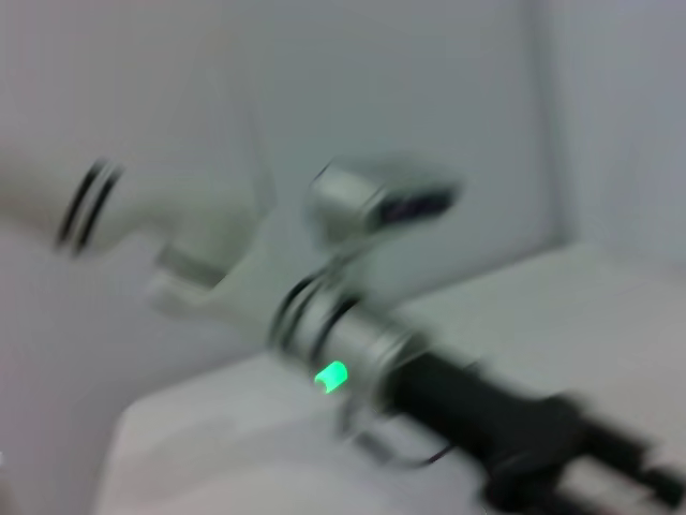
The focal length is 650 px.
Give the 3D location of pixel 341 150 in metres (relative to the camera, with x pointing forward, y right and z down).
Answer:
(0.756, -0.010, -0.126)

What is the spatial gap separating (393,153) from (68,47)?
366 millimetres

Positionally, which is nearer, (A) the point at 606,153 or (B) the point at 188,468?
(B) the point at 188,468

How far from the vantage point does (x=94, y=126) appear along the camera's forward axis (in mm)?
689

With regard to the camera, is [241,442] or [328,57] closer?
[241,442]

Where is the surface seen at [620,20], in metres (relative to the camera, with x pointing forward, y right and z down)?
(0.711, 0.293, -0.258)

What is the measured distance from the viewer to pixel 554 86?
0.793 metres

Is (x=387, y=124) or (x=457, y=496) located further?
(x=387, y=124)

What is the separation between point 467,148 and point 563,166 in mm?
130

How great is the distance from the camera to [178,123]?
706 mm

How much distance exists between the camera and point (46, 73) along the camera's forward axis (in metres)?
0.668

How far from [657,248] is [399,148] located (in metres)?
0.313

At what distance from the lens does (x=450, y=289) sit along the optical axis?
2.648 ft

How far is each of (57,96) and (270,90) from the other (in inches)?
8.62

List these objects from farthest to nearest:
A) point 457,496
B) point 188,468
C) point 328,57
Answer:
point 328,57 → point 188,468 → point 457,496

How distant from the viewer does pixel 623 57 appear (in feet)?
2.374

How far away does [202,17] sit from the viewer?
27.00 inches

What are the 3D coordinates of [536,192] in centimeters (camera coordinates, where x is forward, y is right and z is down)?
(82.4, 23.6, -8.4)

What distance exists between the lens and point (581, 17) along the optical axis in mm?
766

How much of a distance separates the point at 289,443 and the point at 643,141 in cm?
50.6

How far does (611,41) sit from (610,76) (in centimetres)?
4.0

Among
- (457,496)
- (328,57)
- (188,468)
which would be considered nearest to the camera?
(457,496)

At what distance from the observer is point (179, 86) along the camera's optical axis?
0.697 meters
